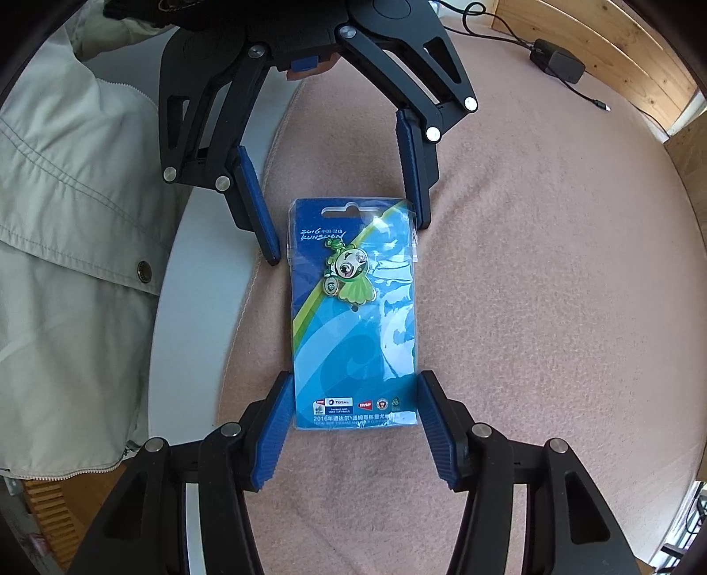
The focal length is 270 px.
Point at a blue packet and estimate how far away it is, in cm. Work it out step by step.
Position in the image: (352, 258)
Endpoints: (292, 313), (414, 313)
Size in the image = 414 - 292 = 122 px
True size ≈ 5.0 cm
Distance = focal length × true size / size in the image = 270 × 5.0 / 122 = 11.1 cm
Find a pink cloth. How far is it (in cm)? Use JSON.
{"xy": [563, 266], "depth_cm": 11.5}
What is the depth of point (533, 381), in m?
0.105
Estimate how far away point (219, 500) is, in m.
0.042
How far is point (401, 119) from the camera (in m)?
0.088
